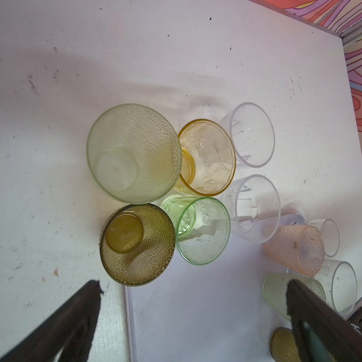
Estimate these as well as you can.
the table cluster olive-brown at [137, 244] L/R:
left
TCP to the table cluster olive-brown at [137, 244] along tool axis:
137 millimeters
